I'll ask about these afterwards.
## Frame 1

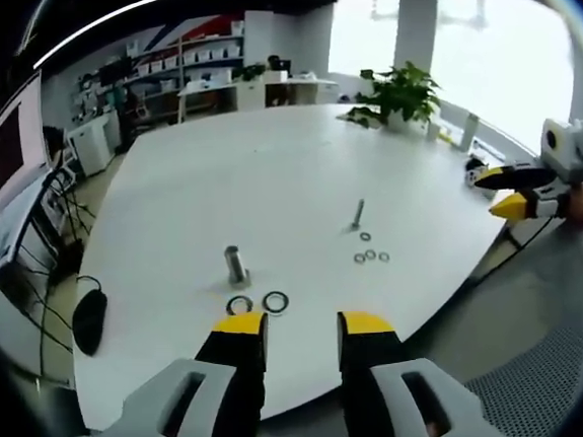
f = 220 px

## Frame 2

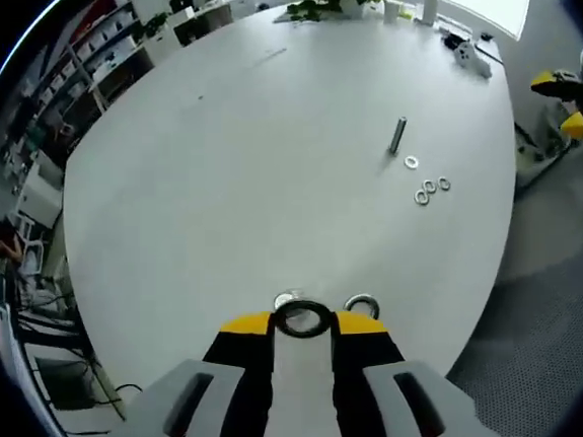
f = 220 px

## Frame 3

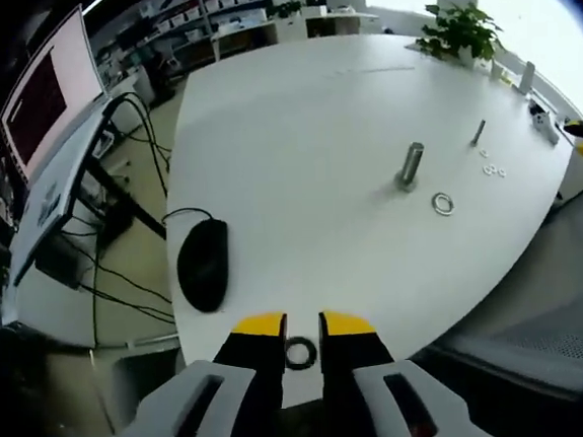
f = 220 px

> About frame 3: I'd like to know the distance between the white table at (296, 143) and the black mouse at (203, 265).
228 mm
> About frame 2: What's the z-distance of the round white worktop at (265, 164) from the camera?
265 mm
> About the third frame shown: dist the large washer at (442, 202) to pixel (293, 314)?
231 mm
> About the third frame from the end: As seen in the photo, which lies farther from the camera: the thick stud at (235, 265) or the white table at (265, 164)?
The white table
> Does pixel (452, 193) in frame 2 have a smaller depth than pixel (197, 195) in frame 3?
Yes
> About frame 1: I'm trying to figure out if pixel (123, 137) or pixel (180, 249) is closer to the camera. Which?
Pixel (180, 249)
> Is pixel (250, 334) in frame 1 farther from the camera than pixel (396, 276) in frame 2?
No
